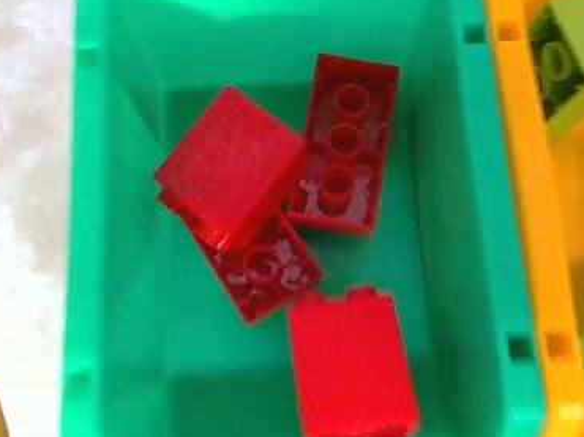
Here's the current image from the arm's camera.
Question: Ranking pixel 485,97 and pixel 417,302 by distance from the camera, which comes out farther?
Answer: pixel 417,302

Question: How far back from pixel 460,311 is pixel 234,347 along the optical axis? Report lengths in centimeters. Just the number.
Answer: 4.3

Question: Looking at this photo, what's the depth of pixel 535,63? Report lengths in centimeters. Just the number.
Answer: 21.3

